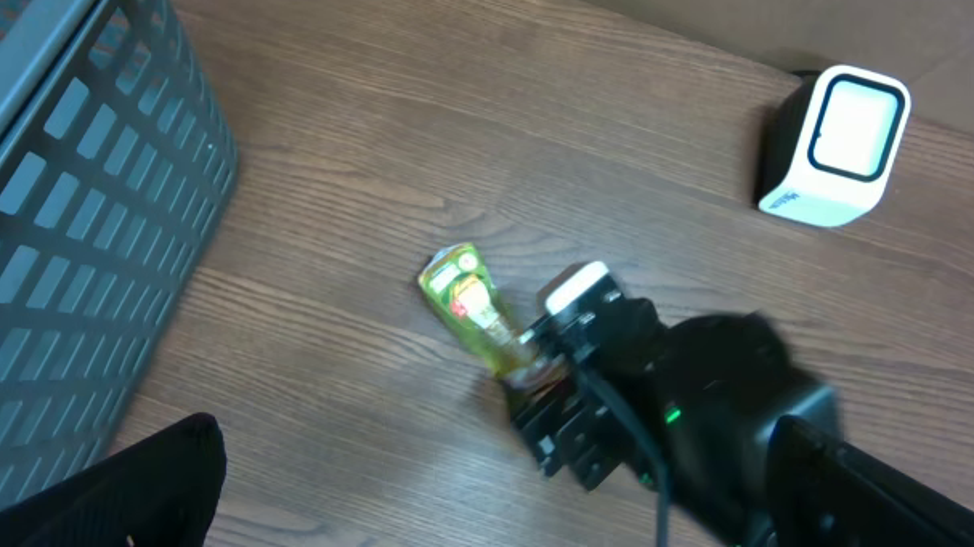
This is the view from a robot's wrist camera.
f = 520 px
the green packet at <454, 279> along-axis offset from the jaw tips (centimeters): 28.6
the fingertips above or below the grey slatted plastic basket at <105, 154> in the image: below
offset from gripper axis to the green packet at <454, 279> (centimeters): 2.5 to the left, then 12.0 down
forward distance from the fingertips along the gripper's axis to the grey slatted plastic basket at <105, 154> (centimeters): 17.9
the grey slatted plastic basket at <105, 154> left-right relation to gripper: left
